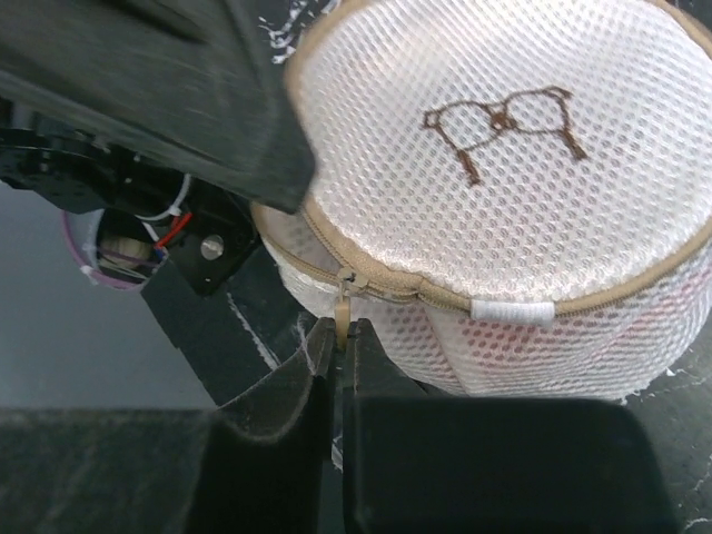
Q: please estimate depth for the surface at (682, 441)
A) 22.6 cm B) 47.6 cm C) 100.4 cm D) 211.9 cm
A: A
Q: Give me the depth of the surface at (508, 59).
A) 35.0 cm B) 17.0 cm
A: B
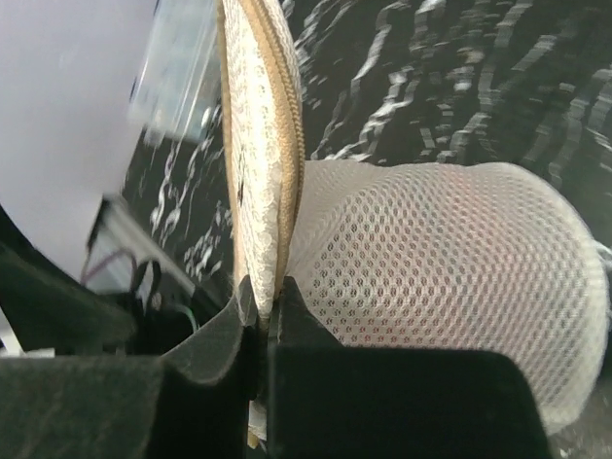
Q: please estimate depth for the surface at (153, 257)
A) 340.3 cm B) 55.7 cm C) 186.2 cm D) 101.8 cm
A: B
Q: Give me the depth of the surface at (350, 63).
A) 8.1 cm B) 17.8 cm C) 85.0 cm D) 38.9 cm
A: D
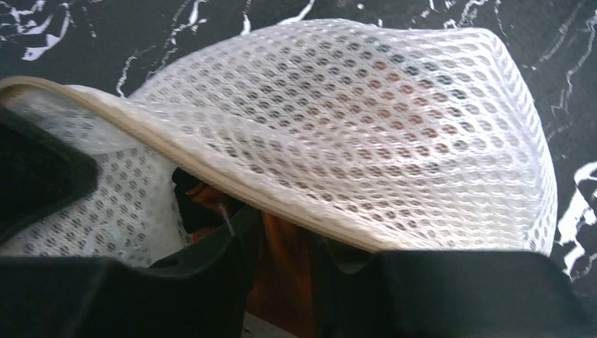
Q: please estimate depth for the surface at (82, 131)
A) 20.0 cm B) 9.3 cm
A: B
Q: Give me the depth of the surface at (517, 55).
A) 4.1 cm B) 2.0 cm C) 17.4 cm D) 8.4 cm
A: C
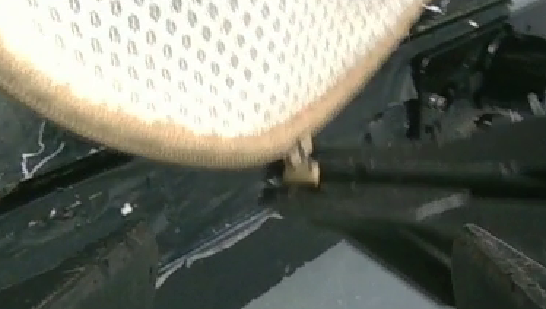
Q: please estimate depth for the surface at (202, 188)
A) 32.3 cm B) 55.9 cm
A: A
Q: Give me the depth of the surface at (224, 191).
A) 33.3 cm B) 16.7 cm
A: A
